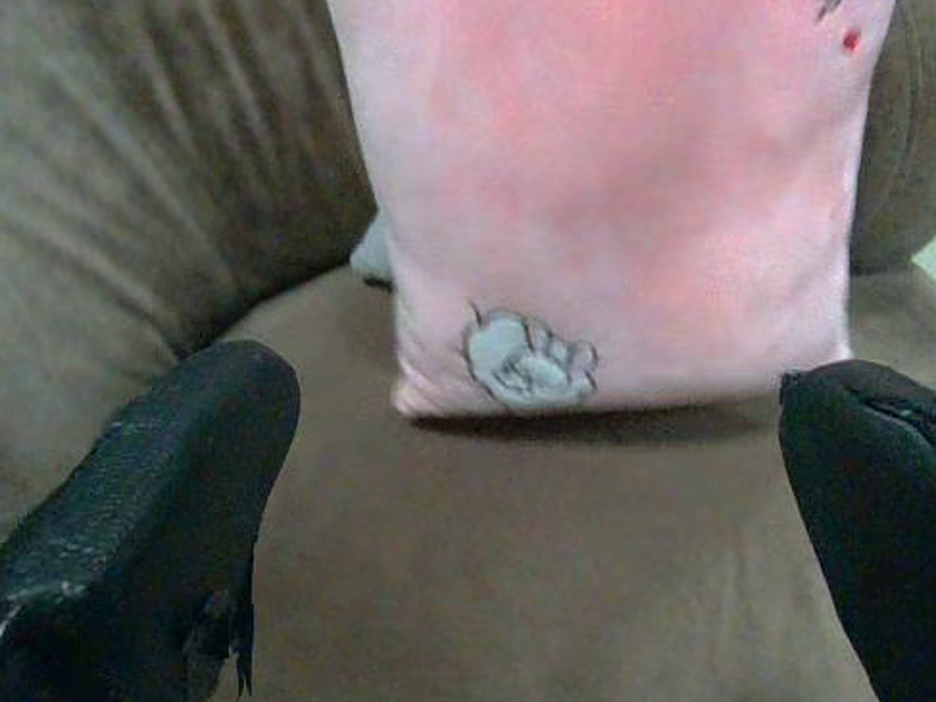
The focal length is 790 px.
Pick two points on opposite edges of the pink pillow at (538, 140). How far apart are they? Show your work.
Actual size: about 23.8 cm
Opposite edges: (362, 140), (860, 140)
Size in the image = 860 - 362 = 498 px
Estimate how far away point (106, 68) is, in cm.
55.0
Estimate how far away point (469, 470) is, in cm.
51.8
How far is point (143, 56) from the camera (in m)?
0.56
